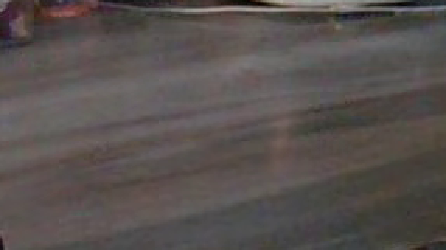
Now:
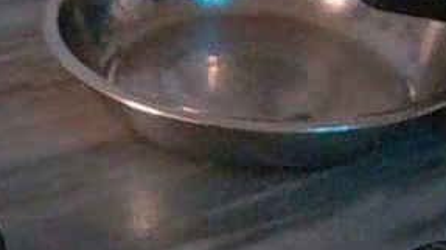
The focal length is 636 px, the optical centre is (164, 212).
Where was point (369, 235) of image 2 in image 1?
out of view
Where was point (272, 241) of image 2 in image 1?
out of view
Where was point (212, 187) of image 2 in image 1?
[270, 244]
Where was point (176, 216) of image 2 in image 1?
out of view
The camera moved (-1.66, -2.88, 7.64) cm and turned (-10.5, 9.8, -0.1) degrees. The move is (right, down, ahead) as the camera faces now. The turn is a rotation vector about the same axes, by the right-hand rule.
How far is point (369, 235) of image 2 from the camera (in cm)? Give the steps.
In image 1: out of view, so can't triangulate
Estimated depth ≈ 18.7 cm
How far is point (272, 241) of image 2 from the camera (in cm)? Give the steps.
In image 1: out of view, so can't triangulate
Estimated depth ≈ 18.3 cm
